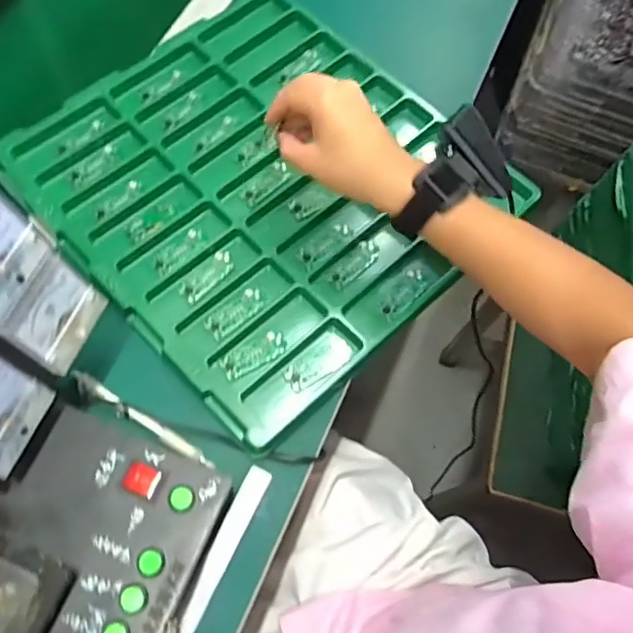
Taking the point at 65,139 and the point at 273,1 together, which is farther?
the point at 273,1

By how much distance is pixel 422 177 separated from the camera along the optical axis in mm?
396

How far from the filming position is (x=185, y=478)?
366 mm

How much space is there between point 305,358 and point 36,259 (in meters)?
0.223

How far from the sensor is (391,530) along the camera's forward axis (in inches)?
21.66

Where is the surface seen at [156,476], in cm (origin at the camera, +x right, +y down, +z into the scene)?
(-10.9, 11.0, 35.4)

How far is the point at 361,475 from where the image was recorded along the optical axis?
0.578 m

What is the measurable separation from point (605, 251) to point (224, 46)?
1.775 ft

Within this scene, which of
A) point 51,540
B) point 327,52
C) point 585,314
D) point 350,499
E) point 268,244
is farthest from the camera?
point 327,52

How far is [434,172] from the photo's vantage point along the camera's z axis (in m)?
0.394

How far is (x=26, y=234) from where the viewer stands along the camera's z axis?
32.0 centimetres

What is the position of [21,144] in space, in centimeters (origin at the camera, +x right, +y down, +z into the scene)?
(-28.5, -16.6, 51.6)

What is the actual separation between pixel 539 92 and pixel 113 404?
2.495 feet

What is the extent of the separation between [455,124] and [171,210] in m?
0.262

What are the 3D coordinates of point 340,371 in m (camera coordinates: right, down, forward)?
(0.020, 0.047, 0.457)

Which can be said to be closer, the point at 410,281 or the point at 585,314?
the point at 585,314

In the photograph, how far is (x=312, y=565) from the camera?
1.732 ft

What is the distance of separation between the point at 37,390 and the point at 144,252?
0.603 feet

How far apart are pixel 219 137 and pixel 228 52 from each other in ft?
0.343

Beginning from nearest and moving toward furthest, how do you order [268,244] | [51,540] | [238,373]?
1. [51,540]
2. [238,373]
3. [268,244]

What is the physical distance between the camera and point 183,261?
1.615 ft

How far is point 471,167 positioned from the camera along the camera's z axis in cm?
42.0
